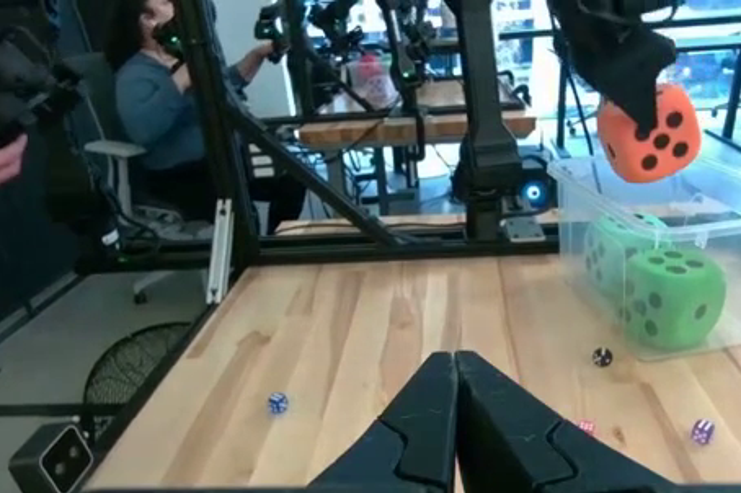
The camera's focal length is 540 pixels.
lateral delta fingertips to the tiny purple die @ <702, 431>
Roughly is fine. right 22 cm
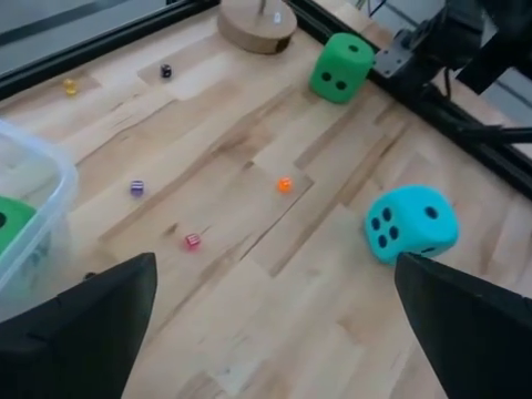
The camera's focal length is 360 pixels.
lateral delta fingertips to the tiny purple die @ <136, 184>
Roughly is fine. left 14 cm
